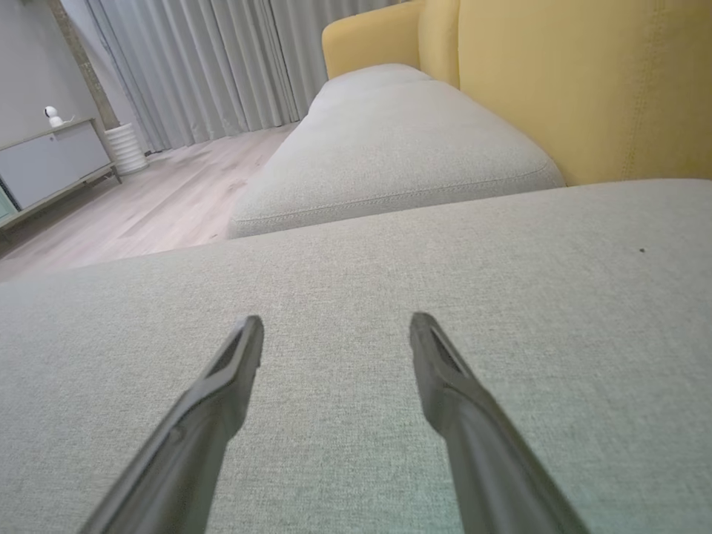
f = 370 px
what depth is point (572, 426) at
Roughly 16.2 centimetres.
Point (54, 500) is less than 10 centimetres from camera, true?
No.
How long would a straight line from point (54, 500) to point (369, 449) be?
Roughly 16.5 centimetres.
